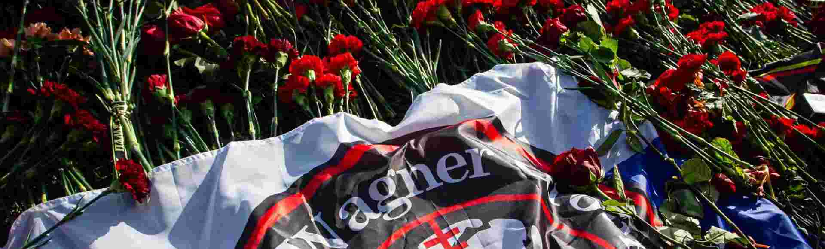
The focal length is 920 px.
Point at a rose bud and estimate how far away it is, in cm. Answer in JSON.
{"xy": [577, 167], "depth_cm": 109.2}
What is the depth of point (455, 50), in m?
1.482
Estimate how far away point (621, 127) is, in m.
1.210
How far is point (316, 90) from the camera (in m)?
1.247
